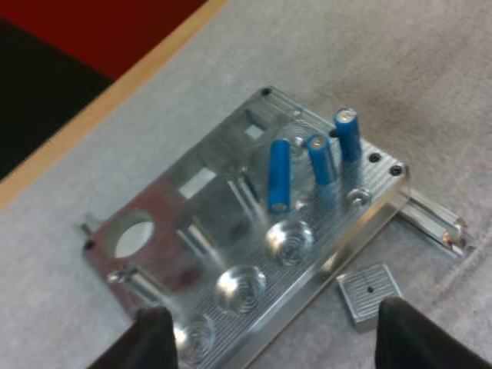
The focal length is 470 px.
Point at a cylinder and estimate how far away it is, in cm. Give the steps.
Position in the image: (278, 175)
Opposite edges: (278, 213), (279, 139)
Span in the image = sqrt((279 - 278)^2 + (213 - 139)^2) = 74 px
True span: about 6.7 cm
Distance from the camera = focal length * true span / span in the image = 470 * 6.7 / 74 = 42.6 cm
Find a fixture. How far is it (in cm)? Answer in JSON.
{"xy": [193, 231], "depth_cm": 36.1}
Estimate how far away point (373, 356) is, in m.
0.362
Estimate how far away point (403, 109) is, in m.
0.482
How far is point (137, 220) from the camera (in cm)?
44.4
